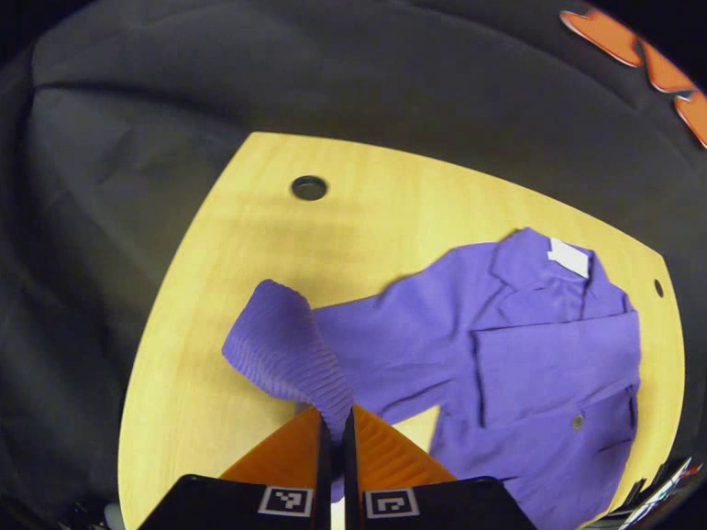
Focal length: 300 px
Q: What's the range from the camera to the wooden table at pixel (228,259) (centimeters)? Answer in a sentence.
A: In camera coordinates, the wooden table at pixel (228,259) has a depth of 33.4 cm.
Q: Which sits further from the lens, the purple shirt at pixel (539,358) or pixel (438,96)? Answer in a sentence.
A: Of the pair pixel (438,96) and the purple shirt at pixel (539,358), the one farther out is pixel (438,96).
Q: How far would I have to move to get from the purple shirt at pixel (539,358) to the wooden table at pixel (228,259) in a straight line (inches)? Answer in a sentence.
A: The distance separating the purple shirt at pixel (539,358) and the wooden table at pixel (228,259) is roughly 16.5 in.
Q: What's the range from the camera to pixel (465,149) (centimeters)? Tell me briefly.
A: The z-distance from the camera to pixel (465,149) is 46.0 cm.
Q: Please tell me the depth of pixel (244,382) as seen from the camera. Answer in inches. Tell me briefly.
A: The z-distance from the camera to pixel (244,382) is 10.1 in.
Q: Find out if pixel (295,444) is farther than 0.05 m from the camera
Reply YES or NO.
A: YES
